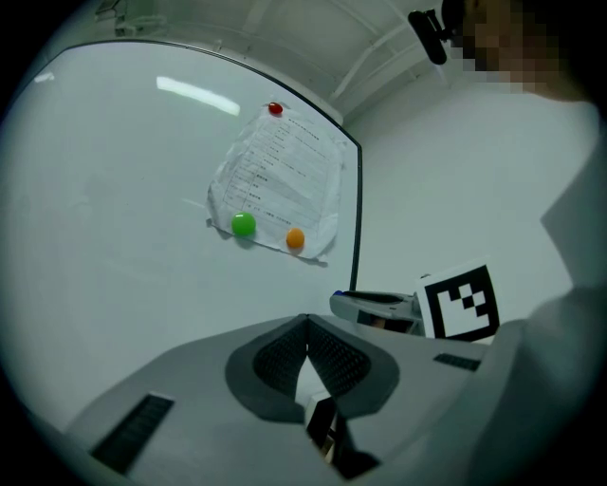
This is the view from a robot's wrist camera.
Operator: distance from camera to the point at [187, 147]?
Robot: 13.2 cm from the camera.
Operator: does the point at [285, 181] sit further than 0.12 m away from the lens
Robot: Yes.
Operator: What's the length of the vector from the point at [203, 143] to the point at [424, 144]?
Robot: The distance is about 137.8 cm.
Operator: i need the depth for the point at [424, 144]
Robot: The point at [424, 144] sits about 77.5 cm away.
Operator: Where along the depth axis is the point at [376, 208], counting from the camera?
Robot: The point at [376, 208] sits about 105.1 cm away.
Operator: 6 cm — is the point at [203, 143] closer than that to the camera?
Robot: No.
